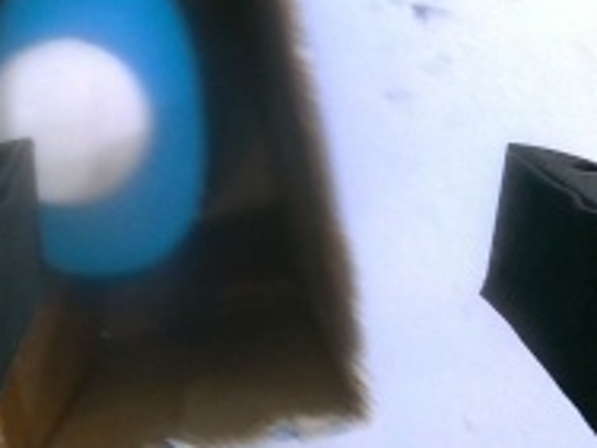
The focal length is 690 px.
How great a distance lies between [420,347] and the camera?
0.344 m

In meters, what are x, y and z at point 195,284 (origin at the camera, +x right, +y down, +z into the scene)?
(-0.049, 0.028, 0.324)

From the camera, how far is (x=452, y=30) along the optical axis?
1.089ft

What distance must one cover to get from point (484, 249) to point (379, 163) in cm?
6.4

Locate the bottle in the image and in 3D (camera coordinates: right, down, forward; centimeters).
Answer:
[115, 125], at (-3.6, -1.9, 13.2)

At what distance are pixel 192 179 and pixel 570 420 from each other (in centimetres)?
26.6

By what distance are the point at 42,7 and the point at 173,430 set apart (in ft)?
0.386

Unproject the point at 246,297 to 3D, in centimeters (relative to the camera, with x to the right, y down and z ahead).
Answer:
(-2.5, 3.3, 32.4)

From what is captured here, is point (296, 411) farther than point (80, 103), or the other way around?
point (296, 411)

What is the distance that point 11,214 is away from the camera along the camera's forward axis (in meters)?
0.086

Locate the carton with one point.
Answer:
(303, 198)

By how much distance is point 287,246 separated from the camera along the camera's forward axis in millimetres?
322

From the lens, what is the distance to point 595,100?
34.3 cm

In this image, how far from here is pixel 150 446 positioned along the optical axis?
186mm

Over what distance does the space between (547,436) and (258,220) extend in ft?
0.564

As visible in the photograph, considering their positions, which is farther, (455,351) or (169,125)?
(455,351)

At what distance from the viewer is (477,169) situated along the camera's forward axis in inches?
13.36

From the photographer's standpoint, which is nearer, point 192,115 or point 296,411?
point 192,115

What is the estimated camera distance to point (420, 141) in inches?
13.19
